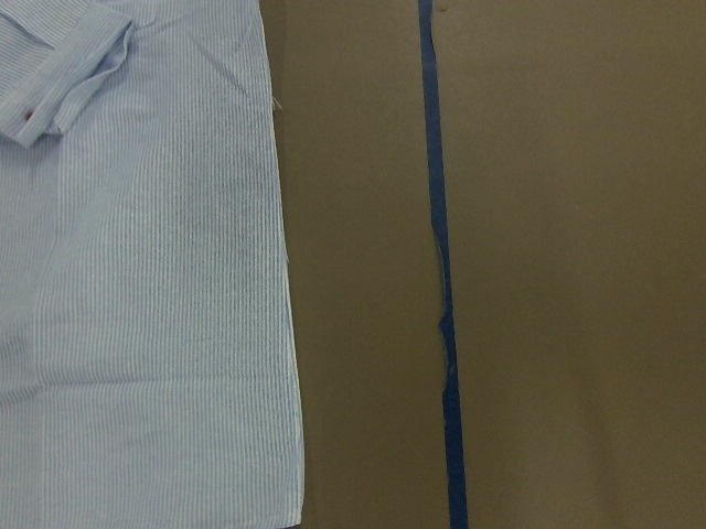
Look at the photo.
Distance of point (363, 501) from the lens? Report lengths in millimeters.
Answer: 270 mm
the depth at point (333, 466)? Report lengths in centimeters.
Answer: 27.5 cm
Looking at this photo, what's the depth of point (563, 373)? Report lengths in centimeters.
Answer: 28.0 cm
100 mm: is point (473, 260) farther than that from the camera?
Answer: yes
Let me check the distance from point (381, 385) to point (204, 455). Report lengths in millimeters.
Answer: 102 mm
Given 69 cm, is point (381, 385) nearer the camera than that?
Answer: yes
